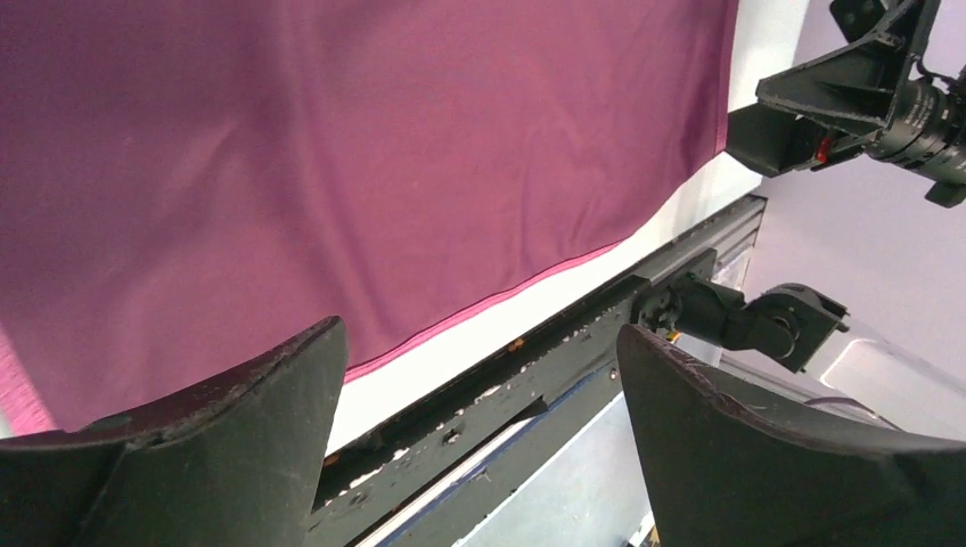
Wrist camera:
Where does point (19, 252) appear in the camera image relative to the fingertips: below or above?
In the camera image, point (19, 252) is above the fingertips.
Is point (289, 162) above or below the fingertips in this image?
In the image, point (289, 162) is above the fingertips.
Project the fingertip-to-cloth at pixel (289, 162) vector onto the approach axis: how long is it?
The cloth: 6.5 cm.
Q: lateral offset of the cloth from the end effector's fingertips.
Close to 7.0 cm left.
